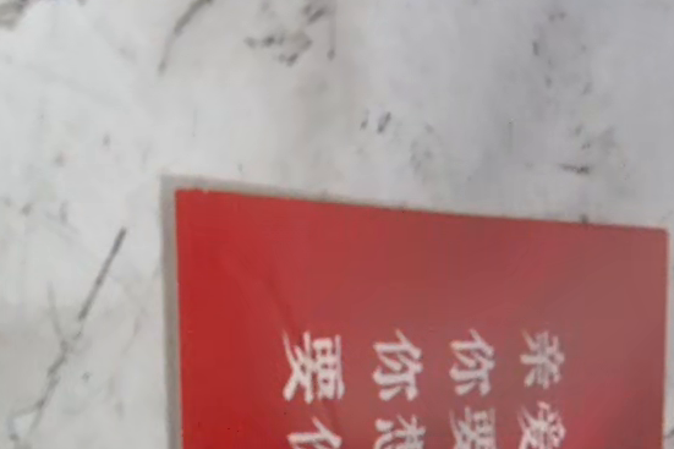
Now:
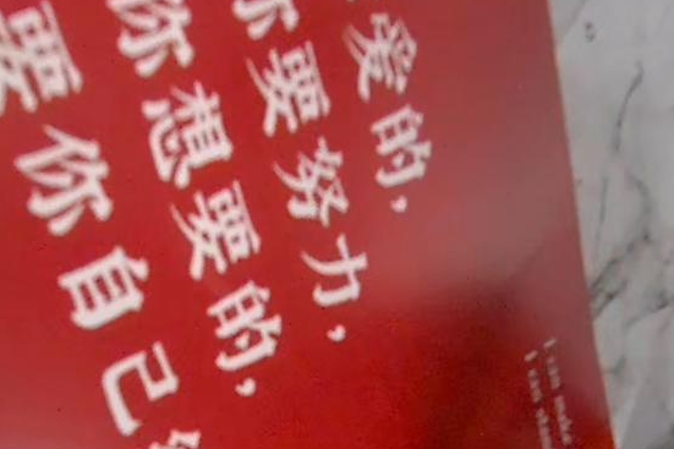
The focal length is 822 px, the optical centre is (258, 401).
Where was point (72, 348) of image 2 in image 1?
moved
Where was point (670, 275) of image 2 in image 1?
out of view
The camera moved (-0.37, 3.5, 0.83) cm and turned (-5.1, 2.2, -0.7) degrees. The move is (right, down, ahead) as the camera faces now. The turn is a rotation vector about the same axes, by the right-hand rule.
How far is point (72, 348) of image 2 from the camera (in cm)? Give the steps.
Same point in image 1: it moved, so can't triangulate
Depth by eye ~ 7.4 cm
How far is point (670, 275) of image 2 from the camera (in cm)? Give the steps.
Same point in image 1: out of view, so can't triangulate
Depth by eye ~ 13.0 cm
